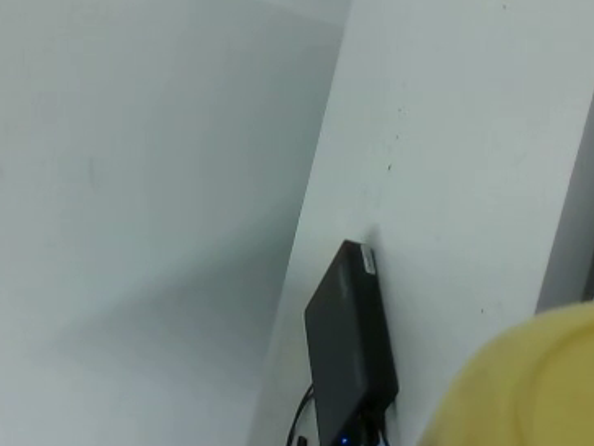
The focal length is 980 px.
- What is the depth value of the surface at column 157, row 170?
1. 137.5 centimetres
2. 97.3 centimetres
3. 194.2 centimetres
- 1.
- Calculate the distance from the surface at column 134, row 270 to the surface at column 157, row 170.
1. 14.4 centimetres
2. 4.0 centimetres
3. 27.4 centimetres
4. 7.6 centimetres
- 1.
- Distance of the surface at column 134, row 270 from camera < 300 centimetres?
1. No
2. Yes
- 2.
